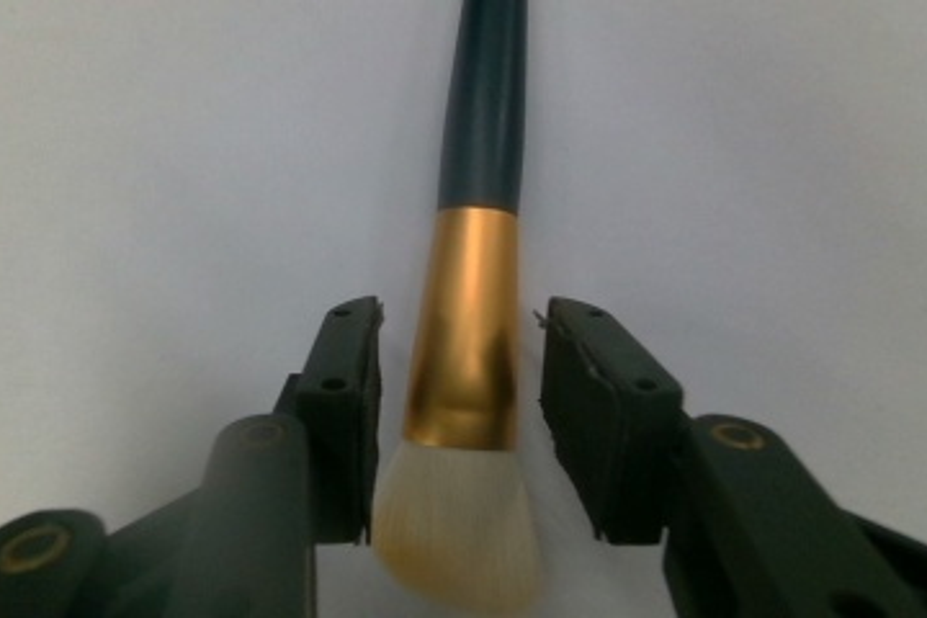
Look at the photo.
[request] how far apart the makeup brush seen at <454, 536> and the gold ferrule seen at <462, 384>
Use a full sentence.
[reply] distance from the makeup brush seen at <454, 536> to the gold ferrule seen at <462, 384> is roughly 0.027 m
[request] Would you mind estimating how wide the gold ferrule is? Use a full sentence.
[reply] In reality, the gold ferrule is 0.019 m wide.
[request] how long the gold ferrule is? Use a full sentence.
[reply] The longest measurement of the gold ferrule is around 0.046 m.
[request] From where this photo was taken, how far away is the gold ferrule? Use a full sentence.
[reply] The distance between the lens and the gold ferrule is 0.107 m.
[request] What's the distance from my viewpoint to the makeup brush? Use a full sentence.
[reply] The photo places the makeup brush at a depth of 0.100 m.
